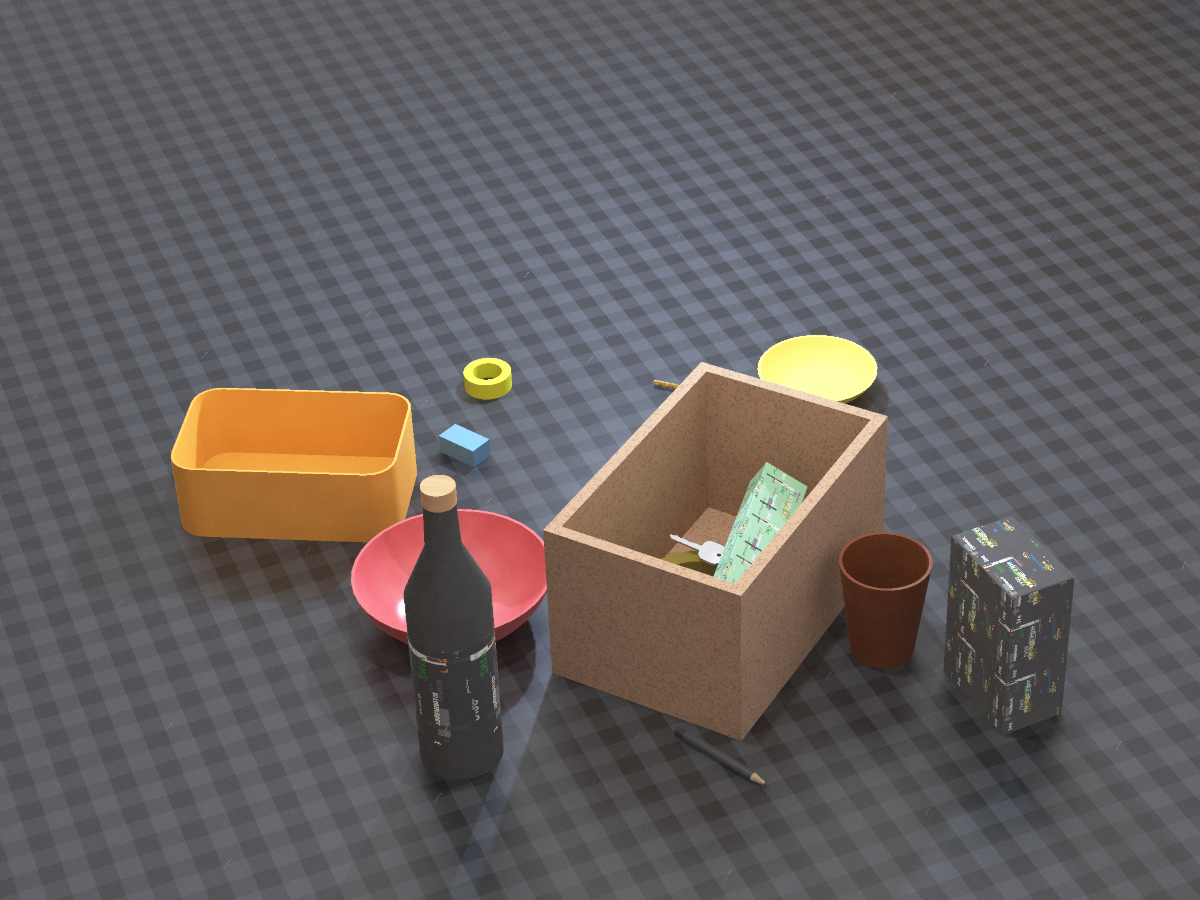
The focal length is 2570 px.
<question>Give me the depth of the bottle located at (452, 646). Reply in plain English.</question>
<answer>Looking through the camera, the bottle located at (452, 646) is about 2.20 m away.</answer>
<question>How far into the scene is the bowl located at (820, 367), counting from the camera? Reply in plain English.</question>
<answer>The camera sees the bowl located at (820, 367) at a depth of 2.78 m.</answer>
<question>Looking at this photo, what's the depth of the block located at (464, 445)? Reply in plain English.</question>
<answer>The block located at (464, 445) is at a depth of 2.66 m.</answer>
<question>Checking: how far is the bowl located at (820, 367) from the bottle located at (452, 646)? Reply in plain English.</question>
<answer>The distance of the bowl located at (820, 367) from the bottle located at (452, 646) is about 0.74 m.</answer>
